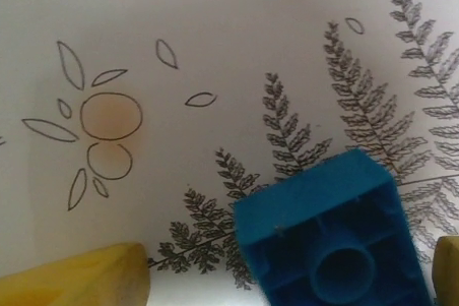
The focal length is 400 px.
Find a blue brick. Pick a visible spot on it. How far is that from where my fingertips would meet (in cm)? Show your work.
Where the fingertips would meet: at (290, 256), depth ≈ 9.4 cm
Blue brick: at (323, 237), depth ≈ 7.5 cm
Ahead = object depth − fingertip depth = 7.5 − 9.4 = -1.9 cm
Right of the fingertips ≈ 0.6 cm
Down from the fingertips ≈ -1.1 cm
Total distance = √(ahead² + right² + down²) = √((-1.9)² + 0.6² + (-1.1)²) = 2.3 cm
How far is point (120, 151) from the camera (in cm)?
8.8
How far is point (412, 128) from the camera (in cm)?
10.0
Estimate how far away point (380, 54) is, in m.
0.094
